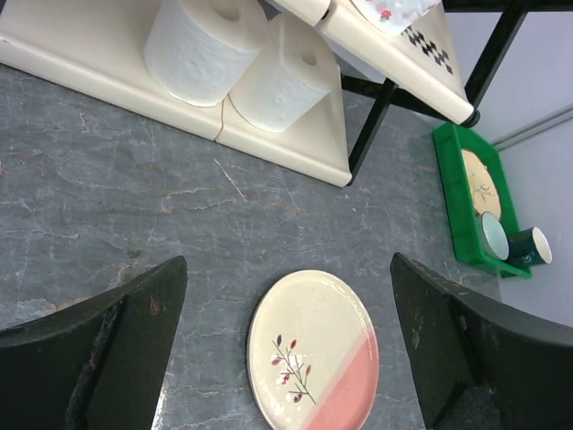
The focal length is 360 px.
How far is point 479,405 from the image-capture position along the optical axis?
7.9cm

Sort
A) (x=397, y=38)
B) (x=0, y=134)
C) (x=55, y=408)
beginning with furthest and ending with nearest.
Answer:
(x=397, y=38) → (x=0, y=134) → (x=55, y=408)

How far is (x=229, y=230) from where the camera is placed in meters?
0.436

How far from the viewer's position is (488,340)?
7.5 centimetres

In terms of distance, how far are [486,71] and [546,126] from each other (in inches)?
25.33

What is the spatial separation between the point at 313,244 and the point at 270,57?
0.828 ft

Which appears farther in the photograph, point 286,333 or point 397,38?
point 286,333

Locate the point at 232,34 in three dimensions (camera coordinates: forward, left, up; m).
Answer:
(0.364, 0.055, 0.184)

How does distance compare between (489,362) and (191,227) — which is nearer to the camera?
(489,362)

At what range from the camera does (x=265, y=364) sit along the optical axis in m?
0.396

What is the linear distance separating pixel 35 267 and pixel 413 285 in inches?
12.52

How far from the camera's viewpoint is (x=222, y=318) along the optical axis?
393 mm

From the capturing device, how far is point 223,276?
0.410 m

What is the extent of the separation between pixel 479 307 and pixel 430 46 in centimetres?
41.7

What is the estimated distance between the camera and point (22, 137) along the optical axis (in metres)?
0.333

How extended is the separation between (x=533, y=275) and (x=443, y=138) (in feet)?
1.281

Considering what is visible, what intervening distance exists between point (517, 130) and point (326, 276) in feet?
2.618

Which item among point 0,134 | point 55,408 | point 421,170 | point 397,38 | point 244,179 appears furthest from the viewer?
point 421,170

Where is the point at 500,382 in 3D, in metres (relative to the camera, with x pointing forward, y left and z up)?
(0.071, -0.043, -0.034)

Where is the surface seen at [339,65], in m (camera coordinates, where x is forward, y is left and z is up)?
(0.735, -0.110, 0.309)

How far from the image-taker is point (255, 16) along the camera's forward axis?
1.302ft

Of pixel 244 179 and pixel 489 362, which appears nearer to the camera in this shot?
pixel 489 362

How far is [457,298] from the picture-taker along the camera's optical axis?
0.094m
